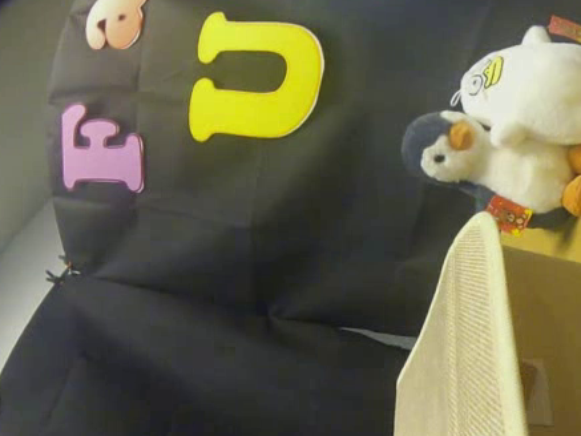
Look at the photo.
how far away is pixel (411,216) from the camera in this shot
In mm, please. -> Depth: 897mm.
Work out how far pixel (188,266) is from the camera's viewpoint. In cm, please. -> Approximately 118.8cm.
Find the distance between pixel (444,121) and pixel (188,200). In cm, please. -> Roughly 74.4cm in a straight line.
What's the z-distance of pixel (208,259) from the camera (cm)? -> The depth is 115.0cm.
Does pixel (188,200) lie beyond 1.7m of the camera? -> No
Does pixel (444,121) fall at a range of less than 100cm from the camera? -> Yes
